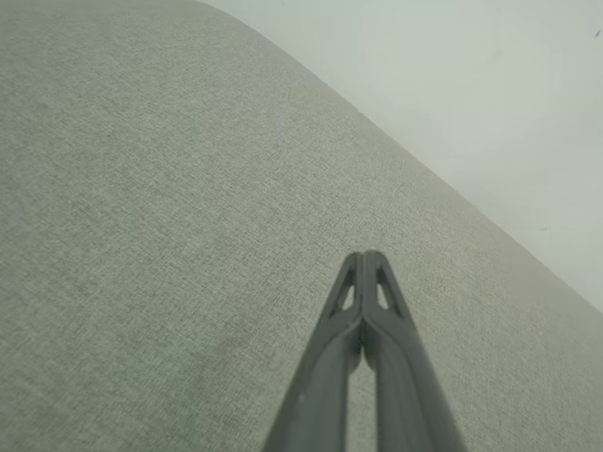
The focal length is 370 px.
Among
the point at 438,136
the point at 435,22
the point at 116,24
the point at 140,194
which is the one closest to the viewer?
the point at 140,194

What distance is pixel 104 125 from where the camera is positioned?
0.23 metres

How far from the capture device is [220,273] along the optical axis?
19.5 cm

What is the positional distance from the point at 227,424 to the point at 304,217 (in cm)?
13.6

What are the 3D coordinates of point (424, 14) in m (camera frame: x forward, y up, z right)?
(0.527, 0.312, 0.181)

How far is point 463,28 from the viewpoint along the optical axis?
0.52 meters

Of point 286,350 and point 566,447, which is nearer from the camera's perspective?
point 286,350

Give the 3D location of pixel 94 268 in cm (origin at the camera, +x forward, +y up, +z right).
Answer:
(17.1, -1.9, -9.0)

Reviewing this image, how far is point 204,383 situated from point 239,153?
15.6cm

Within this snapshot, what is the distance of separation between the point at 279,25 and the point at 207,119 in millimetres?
417

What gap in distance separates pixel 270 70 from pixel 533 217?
0.51 metres

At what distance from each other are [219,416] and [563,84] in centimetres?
62.1

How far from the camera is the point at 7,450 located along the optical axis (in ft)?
0.41

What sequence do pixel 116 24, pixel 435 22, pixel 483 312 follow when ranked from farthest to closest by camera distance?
pixel 435 22, pixel 116 24, pixel 483 312

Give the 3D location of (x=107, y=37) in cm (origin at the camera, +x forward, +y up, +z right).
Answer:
(29.4, 13.8, -14.0)

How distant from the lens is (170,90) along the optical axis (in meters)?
0.28

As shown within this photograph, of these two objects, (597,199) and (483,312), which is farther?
(597,199)

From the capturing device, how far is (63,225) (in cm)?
17.8

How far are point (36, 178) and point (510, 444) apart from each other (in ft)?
1.00

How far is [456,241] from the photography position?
330mm

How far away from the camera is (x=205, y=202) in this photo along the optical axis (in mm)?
220

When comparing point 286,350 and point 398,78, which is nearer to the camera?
point 286,350

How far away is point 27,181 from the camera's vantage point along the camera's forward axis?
0.602 feet
